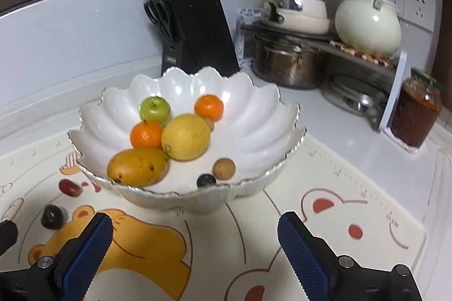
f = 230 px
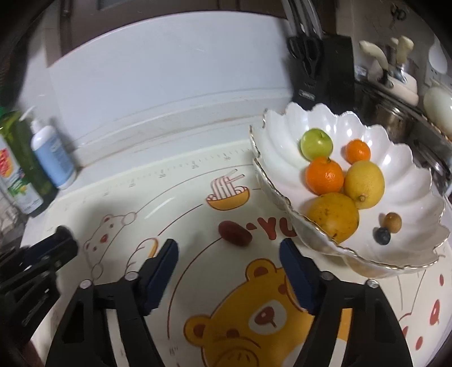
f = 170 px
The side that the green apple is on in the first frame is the left.
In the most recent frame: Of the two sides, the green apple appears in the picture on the right.
